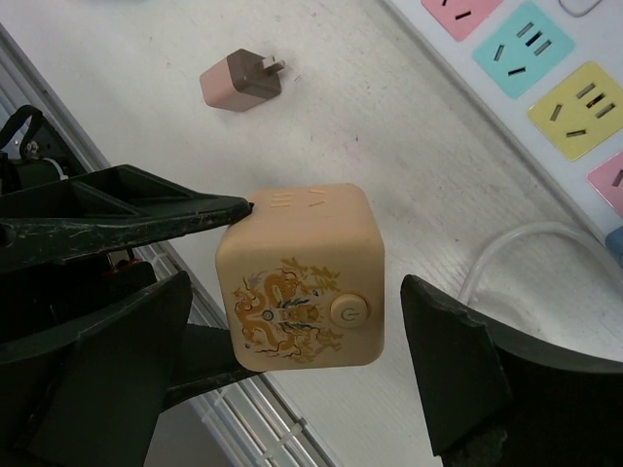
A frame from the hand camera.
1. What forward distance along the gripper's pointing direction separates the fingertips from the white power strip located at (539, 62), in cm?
Roughly 10.2 cm.
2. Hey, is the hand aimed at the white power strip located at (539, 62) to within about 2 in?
No.
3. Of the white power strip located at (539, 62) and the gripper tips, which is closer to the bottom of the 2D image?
The gripper tips.
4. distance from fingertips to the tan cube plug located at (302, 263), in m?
Roughly 0.028 m.
